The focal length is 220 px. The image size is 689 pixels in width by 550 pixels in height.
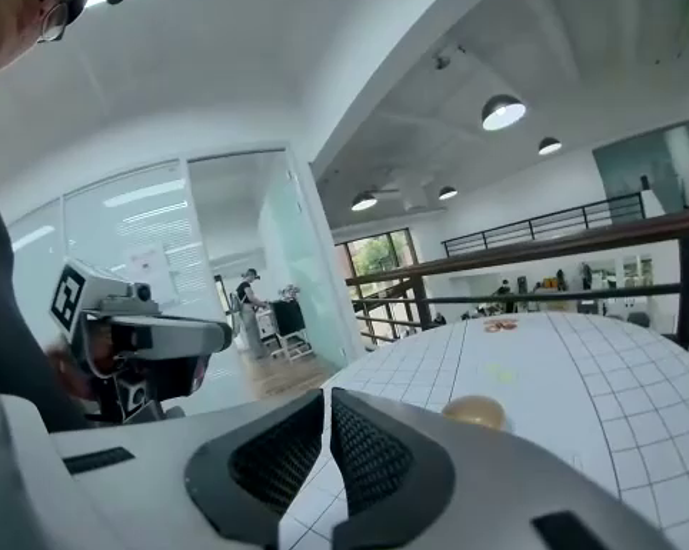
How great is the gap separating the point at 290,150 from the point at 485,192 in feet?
19.094

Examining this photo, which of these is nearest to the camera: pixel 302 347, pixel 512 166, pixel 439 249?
pixel 302 347

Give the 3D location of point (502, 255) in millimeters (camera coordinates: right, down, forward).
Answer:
(667, -90, 804)

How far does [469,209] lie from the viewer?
5889 millimetres

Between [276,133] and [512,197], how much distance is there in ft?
19.602

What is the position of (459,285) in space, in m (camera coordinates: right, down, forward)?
(3.698, 0.296, 6.499)

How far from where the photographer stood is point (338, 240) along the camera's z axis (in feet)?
18.808

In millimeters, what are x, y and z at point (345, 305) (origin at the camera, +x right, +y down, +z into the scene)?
(8, 264, 1865)

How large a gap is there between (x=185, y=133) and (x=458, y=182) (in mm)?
6330

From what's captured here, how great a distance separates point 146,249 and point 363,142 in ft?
13.373

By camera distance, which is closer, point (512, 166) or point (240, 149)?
point (240, 149)

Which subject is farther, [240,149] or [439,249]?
[439,249]

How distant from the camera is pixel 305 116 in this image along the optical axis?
1.760 metres

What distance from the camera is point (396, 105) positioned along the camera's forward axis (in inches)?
122.79

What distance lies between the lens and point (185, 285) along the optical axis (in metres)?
1.296

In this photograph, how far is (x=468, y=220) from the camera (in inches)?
238.41

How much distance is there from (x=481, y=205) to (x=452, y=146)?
197.5 centimetres

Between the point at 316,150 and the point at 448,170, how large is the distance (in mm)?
4992

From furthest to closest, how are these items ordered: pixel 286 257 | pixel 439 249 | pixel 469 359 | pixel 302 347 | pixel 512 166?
1. pixel 439 249
2. pixel 512 166
3. pixel 302 347
4. pixel 286 257
5. pixel 469 359

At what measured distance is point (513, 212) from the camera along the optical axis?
16.118 ft

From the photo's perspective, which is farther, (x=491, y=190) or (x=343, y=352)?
(x=491, y=190)

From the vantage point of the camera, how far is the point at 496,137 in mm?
4162

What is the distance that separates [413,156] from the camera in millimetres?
4791
